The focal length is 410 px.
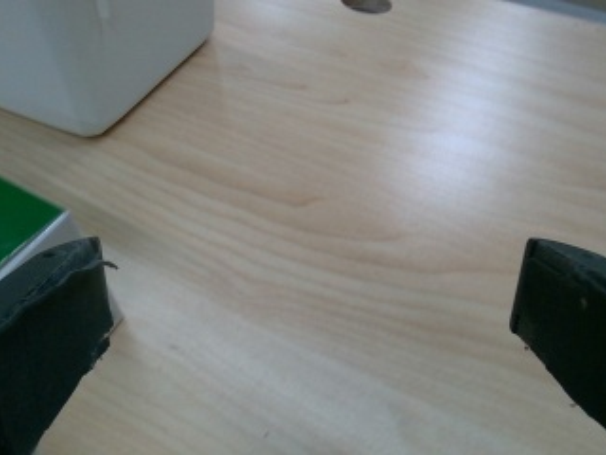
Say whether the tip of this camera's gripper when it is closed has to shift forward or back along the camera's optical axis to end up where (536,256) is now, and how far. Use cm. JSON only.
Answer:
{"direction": "back", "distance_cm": 2.9}

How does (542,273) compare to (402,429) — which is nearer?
(542,273)

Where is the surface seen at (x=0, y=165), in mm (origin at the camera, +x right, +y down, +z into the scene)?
(-171, -35, 221)

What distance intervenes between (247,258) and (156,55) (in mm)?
150

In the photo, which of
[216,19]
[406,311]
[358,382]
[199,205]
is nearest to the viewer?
[358,382]

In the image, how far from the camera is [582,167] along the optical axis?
27.8cm

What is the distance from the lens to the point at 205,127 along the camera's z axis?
0.851 ft

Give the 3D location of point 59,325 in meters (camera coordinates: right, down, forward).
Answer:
(-0.041, 0.017, 0.067)

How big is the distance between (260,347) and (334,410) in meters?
0.039

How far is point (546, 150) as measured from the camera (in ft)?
0.934

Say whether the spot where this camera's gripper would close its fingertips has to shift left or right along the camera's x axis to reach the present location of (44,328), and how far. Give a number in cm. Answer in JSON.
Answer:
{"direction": "left", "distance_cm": 4.3}

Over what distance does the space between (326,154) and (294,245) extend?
0.073 metres

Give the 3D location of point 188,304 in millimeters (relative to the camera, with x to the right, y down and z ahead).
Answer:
(-52, 35, 185)

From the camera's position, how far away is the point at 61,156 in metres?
0.231

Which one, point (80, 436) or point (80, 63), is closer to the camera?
point (80, 436)

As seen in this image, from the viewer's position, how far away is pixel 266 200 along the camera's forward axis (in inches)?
8.99

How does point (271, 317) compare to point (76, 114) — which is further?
point (76, 114)

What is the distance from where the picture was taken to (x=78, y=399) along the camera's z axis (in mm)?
154

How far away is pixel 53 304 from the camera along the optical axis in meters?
0.066

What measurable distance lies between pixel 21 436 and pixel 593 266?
96 millimetres

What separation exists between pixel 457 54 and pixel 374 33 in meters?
0.072

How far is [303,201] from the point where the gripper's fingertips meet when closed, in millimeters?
120

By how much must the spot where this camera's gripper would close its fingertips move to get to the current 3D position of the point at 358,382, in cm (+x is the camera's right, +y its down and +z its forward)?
(2.2, 5.8, 6.1)

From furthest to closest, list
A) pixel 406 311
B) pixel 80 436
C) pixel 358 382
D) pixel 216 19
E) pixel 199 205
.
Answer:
1. pixel 216 19
2. pixel 199 205
3. pixel 406 311
4. pixel 358 382
5. pixel 80 436

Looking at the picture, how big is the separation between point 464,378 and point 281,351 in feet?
0.261

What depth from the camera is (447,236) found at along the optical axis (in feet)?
0.749

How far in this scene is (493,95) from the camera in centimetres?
31.8
